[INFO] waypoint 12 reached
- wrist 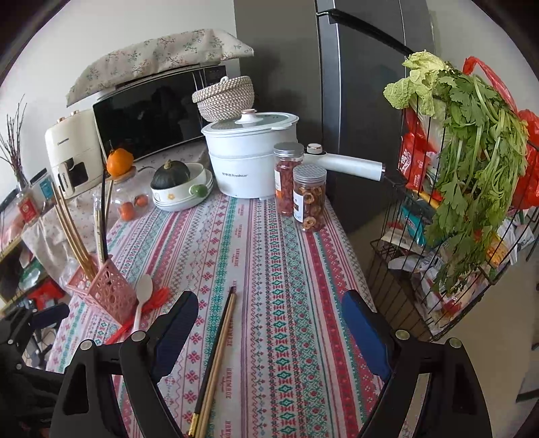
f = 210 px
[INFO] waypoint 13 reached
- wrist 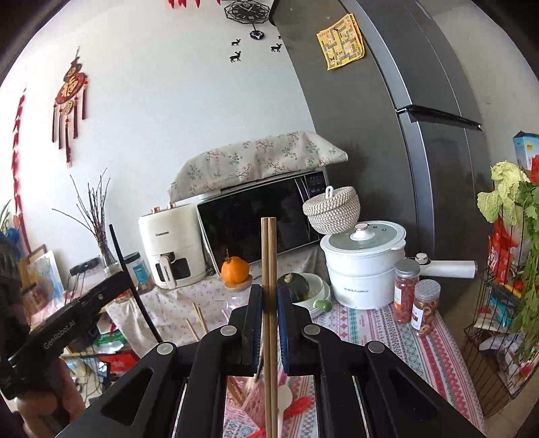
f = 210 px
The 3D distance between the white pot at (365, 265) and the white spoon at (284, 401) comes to 33 cm.
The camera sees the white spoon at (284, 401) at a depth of 29 cm.
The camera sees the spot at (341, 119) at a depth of 72 cm.
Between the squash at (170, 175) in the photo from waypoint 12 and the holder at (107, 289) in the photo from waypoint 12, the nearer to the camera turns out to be the holder.
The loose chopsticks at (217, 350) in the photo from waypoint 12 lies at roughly 23 cm from the camera.
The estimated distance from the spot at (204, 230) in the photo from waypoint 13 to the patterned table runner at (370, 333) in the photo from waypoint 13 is 56 cm.
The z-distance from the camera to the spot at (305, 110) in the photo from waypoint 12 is 56 cm.
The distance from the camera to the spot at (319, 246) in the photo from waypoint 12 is 37 cm.
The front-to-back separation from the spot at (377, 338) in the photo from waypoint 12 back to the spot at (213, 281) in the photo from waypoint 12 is 26 cm.
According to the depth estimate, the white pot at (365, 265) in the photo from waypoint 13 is 43 cm from the camera.
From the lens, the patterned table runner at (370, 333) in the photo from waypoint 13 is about 41 cm away.
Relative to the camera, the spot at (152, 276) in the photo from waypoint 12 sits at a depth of 34 cm.
